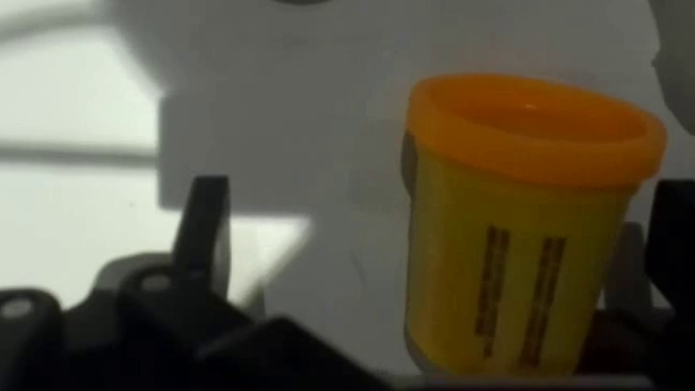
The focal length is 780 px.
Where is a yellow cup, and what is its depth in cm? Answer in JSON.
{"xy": [535, 150], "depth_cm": 14.4}
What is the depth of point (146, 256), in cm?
19.8
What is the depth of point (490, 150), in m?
0.146
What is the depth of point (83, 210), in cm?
20.1
